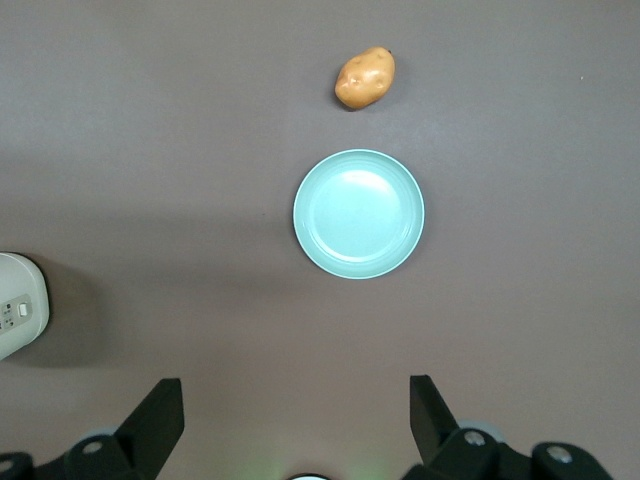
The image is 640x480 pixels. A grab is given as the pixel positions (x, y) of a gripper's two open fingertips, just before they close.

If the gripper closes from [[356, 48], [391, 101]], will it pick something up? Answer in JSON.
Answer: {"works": true}

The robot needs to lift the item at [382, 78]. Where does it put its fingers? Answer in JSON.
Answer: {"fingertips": [[351, 53], [378, 108]]}

